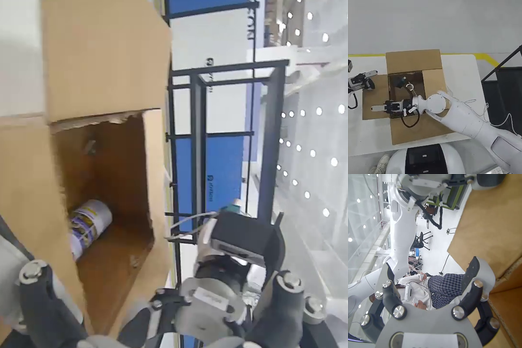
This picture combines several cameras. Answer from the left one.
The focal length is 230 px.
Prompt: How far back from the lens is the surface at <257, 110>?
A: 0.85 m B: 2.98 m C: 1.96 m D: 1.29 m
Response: B

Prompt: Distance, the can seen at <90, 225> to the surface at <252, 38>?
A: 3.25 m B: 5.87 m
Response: A

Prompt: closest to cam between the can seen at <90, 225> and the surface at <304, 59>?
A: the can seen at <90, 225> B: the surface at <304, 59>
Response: A

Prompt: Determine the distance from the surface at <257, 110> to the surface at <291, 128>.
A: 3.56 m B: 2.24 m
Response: A

